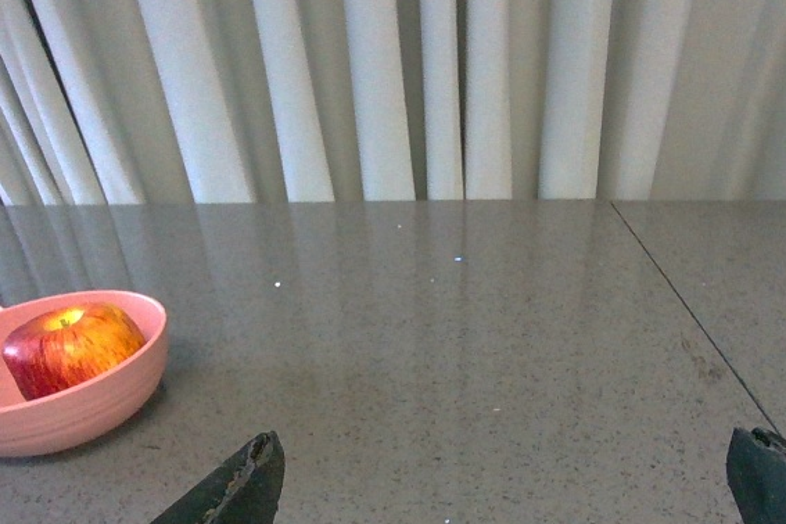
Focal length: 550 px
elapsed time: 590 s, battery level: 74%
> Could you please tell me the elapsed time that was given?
The elapsed time given is 590 s.
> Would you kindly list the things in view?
Apple, pink bowl, countertop, pale curtain, dark gripper tips.
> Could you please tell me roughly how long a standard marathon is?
A standard marathon is about 42.2 kilometres long.
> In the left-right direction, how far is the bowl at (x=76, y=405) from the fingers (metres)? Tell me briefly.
0.202 m left.
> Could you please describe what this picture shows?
A red and yellow apple sits in a pink bowl at the left of a speckled grey surface, with pale curtains behind and dark gripper tips at the bottom edge.
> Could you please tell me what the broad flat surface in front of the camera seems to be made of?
It seems to be made of polished, speckled stone.
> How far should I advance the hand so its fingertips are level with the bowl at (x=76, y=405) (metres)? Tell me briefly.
Around 0.150 m to go.
